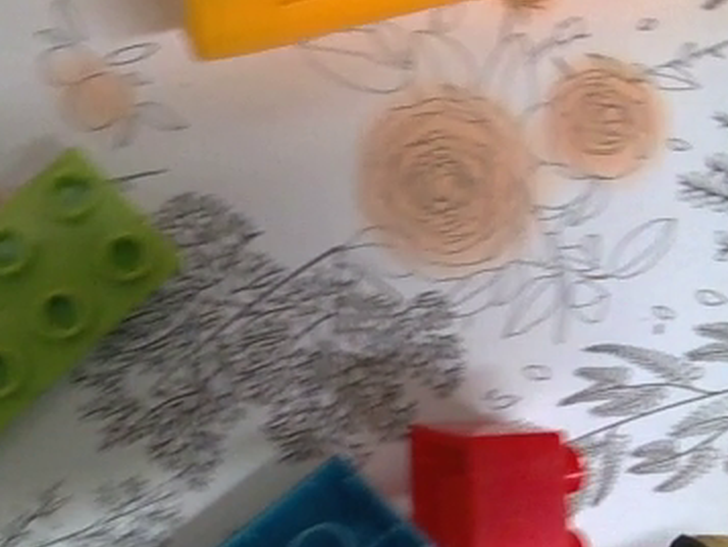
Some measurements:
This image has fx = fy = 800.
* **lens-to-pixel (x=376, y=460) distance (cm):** 16.9
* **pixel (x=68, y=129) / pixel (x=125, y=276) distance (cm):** 3.7
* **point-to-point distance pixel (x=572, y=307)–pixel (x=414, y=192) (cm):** 4.4
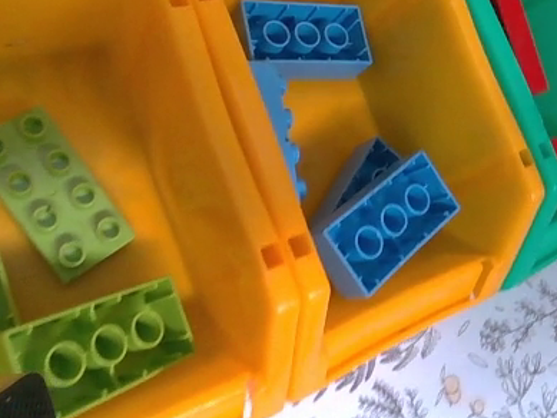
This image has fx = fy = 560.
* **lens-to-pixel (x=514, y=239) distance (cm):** 23.9
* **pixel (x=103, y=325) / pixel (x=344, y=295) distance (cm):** 9.3
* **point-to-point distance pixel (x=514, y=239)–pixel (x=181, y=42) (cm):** 16.2
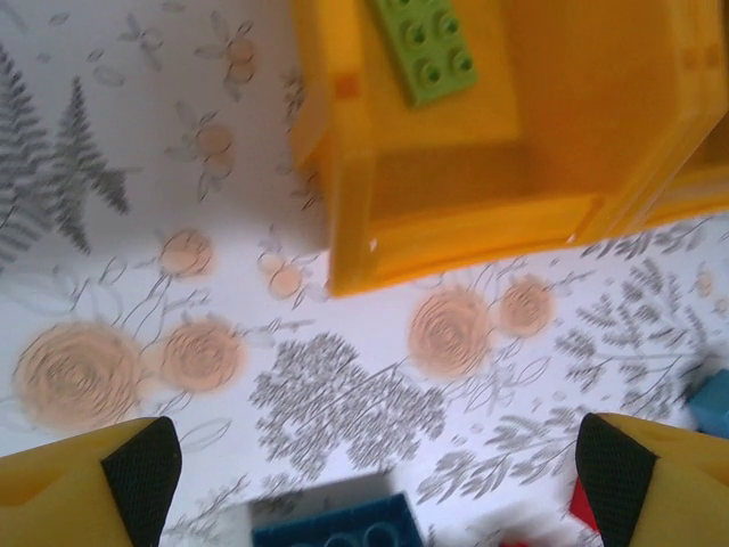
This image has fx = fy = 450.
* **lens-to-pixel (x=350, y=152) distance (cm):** 10.8
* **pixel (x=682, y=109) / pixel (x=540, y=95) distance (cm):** 6.5
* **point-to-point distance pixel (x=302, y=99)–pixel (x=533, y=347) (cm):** 15.5
